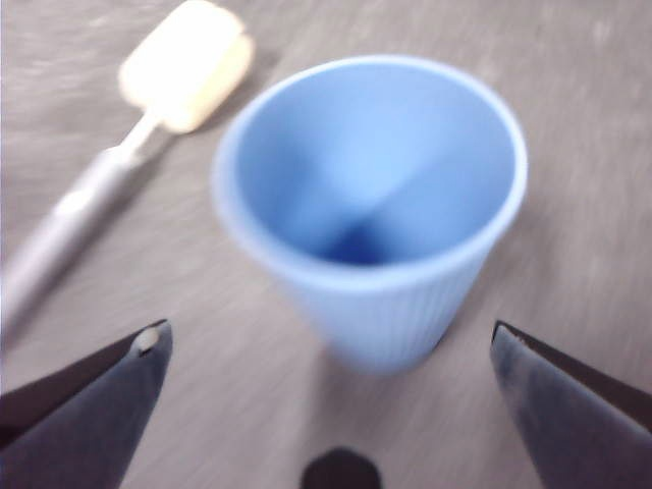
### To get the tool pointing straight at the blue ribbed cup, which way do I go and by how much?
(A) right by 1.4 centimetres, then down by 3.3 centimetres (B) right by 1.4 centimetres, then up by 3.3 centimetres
(B)

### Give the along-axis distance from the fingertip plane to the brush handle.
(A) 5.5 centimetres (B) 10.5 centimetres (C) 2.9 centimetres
(B)

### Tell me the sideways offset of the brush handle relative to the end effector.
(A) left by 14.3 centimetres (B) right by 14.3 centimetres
(A)

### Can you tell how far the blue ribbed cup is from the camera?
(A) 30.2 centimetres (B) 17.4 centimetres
(B)

